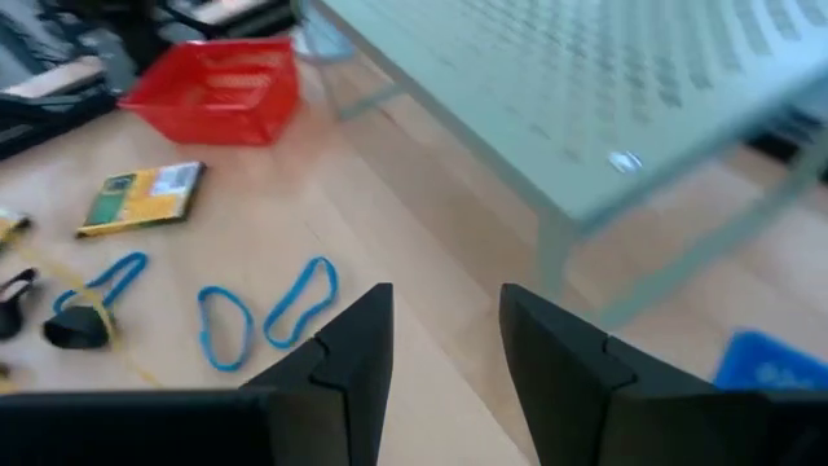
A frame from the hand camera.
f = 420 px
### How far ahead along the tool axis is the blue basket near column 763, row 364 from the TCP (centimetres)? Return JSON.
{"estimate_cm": 5.9}

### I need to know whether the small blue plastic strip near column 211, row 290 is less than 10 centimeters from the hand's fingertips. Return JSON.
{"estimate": false}

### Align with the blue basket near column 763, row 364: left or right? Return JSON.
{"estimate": "right"}

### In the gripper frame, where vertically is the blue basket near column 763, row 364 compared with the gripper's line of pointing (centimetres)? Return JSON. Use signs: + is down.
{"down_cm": 6.6}

